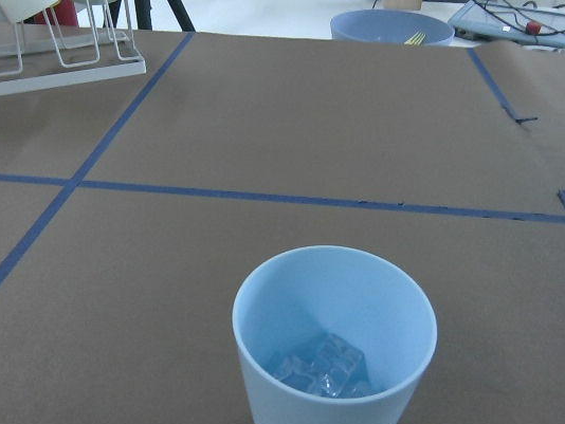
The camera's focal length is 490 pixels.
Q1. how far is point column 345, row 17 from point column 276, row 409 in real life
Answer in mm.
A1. about 772 mm

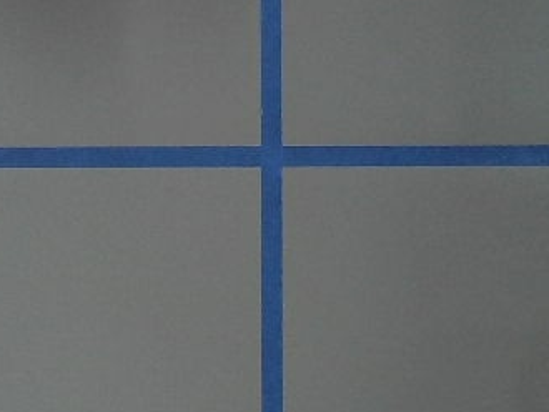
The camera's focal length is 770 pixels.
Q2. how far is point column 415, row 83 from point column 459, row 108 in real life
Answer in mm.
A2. about 24 mm

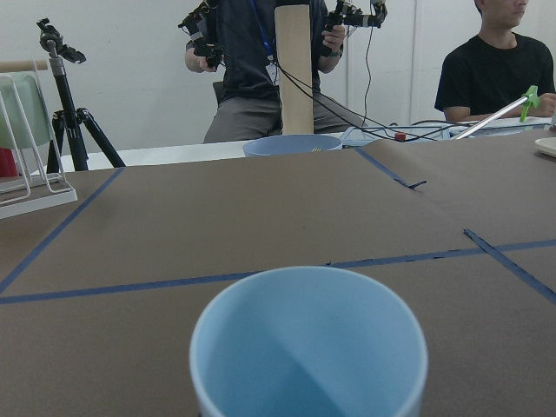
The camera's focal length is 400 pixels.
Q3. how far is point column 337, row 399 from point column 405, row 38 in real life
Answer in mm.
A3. about 2695 mm

